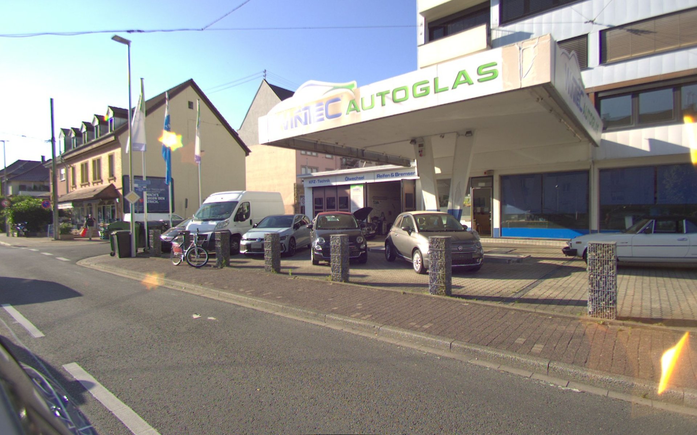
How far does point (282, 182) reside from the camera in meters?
42.5

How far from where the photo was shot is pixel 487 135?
12.3 m

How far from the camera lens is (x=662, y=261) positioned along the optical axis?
324 inches

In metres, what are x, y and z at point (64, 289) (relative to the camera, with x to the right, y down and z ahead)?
(-6.47, 1.66, 8.41)

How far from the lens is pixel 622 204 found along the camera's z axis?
44.6 ft

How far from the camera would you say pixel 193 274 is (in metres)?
9.89

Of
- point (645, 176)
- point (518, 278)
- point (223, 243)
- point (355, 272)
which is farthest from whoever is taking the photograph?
point (645, 176)

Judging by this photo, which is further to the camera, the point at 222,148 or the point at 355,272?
the point at 222,148

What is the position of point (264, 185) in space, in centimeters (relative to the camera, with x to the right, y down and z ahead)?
(-975, -376, 4469)

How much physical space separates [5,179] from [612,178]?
8053 centimetres

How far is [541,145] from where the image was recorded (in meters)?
14.6

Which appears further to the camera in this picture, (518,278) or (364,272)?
(364,272)

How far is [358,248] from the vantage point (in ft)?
33.3

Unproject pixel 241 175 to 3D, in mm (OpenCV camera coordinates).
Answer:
(-9971, -3872, 35728)

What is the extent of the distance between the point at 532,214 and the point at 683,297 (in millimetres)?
10312

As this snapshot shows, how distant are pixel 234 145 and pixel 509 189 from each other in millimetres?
26698

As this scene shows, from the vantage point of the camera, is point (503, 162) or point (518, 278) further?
point (503, 162)

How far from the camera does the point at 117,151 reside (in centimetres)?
2766

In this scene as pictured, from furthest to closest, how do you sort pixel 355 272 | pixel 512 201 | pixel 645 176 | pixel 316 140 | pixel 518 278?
pixel 512 201
pixel 645 176
pixel 316 140
pixel 355 272
pixel 518 278

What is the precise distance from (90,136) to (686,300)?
40286 millimetres

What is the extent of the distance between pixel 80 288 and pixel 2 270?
5.84 m

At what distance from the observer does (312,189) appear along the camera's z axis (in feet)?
82.7

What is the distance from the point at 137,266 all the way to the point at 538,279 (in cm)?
1145
